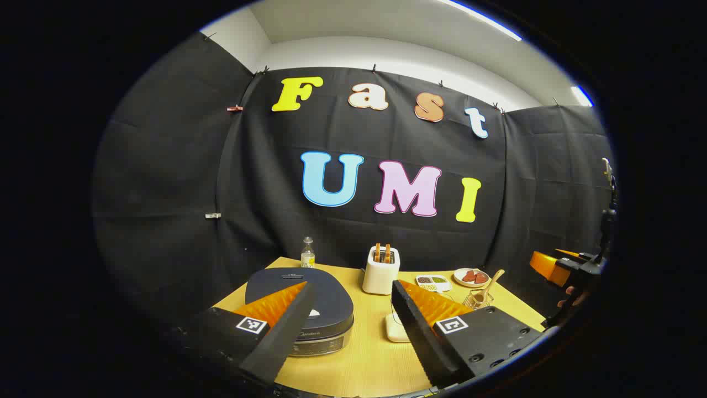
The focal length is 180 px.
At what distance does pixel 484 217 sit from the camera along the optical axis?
0.862 m

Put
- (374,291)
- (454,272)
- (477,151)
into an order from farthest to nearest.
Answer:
(477,151)
(454,272)
(374,291)

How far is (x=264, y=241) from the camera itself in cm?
86.6

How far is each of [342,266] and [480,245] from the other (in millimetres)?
859

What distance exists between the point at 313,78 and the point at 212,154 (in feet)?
2.651

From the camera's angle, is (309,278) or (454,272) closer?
(309,278)

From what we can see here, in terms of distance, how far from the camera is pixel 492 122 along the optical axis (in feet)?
2.545

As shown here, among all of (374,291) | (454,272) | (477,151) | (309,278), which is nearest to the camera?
(309,278)

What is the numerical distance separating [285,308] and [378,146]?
35.48 inches

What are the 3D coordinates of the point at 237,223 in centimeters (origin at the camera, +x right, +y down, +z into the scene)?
(-67.7, 14.2, 85.0)

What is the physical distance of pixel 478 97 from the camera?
783 millimetres

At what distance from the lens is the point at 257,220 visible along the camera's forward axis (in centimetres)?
86.9

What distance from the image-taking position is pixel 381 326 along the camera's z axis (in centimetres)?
40.9

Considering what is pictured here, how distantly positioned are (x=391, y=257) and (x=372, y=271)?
4.23 inches

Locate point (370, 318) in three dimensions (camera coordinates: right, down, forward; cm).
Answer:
(5.3, 42.5, 44.8)

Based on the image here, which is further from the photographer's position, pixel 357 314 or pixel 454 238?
pixel 454 238

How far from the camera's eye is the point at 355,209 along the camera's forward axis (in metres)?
0.888

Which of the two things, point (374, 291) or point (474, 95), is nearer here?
point (374, 291)

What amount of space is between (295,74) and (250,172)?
803 millimetres

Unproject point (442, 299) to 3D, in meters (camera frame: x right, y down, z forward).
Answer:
(0.063, 0.079, 0.095)

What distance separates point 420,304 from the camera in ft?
0.315

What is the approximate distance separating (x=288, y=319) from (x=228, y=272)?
112.5 centimetres

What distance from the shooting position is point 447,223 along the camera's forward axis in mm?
884
